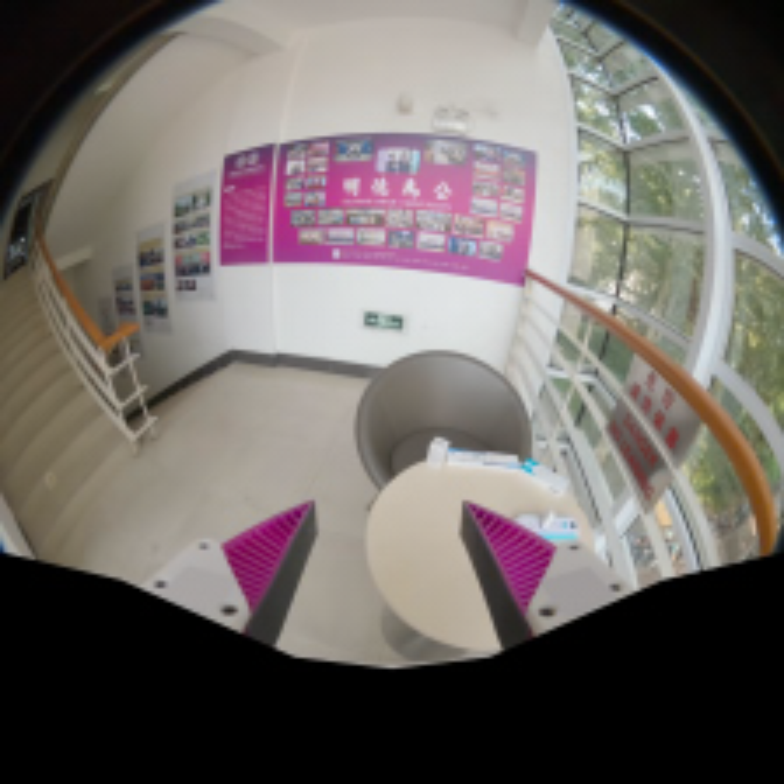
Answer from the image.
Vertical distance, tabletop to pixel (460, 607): 0.0 centimetres
